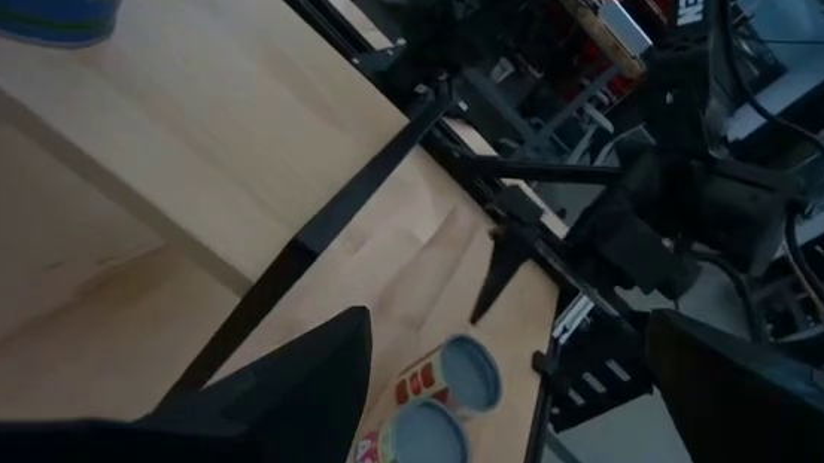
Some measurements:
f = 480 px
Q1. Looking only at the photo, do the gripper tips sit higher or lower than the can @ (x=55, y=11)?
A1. lower

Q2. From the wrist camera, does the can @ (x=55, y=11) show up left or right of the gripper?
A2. left

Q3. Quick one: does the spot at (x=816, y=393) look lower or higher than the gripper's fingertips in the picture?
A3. lower

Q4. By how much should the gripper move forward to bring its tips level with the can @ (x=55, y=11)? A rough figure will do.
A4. 0.09 m

